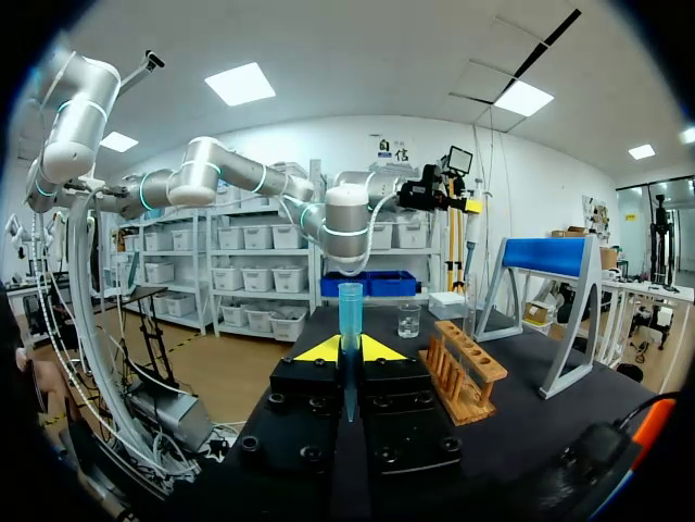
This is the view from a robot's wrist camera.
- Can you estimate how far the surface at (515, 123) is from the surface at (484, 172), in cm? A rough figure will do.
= 92
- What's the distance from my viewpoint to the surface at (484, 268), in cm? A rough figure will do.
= 252
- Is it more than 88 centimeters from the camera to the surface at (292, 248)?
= yes
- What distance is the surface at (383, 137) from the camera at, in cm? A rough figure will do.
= 251
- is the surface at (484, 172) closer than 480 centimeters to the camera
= yes
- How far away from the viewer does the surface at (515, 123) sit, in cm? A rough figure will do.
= 212
